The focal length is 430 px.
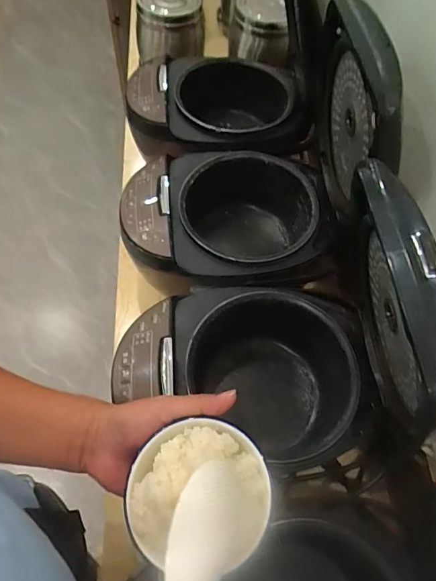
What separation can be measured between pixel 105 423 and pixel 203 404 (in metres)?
0.090

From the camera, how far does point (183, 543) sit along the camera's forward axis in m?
0.272

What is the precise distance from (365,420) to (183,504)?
29.7 cm

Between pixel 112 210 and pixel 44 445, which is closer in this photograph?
pixel 44 445

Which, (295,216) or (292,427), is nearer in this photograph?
(292,427)

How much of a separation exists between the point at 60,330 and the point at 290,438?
3.819 feet

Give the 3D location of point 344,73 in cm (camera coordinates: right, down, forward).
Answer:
(15.2, -26.2, 50.9)

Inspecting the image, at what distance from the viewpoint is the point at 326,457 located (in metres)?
0.473

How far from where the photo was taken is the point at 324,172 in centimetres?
63.3

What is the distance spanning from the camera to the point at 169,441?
356 millimetres

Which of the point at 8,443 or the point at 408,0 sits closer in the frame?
the point at 8,443

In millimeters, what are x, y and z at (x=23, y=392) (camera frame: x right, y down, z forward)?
(-175, 92, 386)

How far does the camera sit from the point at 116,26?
1427 millimetres

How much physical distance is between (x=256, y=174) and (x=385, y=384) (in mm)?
384

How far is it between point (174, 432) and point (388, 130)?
332 mm

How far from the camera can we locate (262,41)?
2.775ft

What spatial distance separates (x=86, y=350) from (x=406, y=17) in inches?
53.18

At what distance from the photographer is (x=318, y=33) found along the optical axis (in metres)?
0.554

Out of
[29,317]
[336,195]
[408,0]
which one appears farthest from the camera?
[29,317]

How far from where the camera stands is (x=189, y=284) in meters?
0.594

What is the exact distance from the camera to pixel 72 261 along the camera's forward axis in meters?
1.704

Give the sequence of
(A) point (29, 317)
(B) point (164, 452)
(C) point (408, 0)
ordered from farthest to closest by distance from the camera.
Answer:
(A) point (29, 317) → (C) point (408, 0) → (B) point (164, 452)

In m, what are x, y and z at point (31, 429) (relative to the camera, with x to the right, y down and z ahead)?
(-0.163, 0.121, 0.373)
